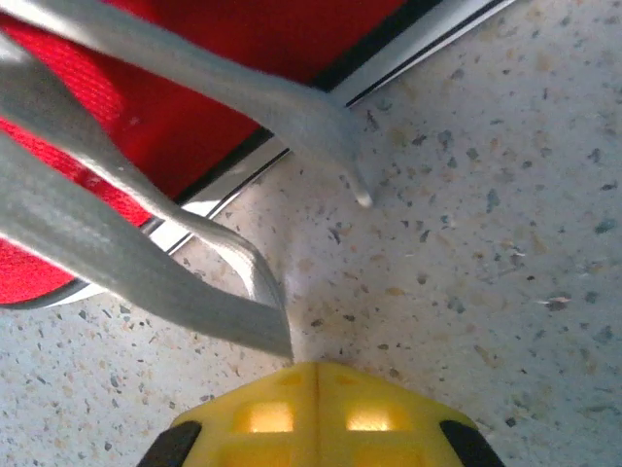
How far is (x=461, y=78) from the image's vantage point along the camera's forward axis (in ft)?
0.238

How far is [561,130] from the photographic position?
0.225ft

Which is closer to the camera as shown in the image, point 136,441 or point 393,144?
point 393,144

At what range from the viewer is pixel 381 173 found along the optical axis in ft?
0.264

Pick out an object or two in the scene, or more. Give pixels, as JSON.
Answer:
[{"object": "laces", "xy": [147, 283]}]

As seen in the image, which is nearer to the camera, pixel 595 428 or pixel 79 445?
pixel 595 428

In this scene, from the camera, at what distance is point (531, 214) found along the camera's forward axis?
7.2 cm

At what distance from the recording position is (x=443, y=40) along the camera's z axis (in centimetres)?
7.0

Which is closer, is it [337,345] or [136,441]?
[337,345]

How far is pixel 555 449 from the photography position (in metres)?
0.078

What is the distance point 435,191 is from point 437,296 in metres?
0.022

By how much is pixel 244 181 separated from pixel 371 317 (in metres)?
0.043

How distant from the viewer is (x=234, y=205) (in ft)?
0.307

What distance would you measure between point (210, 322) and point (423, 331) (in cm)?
4.7

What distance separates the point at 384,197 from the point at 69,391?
4.85 inches

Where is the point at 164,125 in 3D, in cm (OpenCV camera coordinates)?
(-2.8, -2.1, 7.1)

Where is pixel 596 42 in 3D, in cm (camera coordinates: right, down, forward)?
(4.9, -3.3, 6.5)

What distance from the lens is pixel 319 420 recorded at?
63 mm
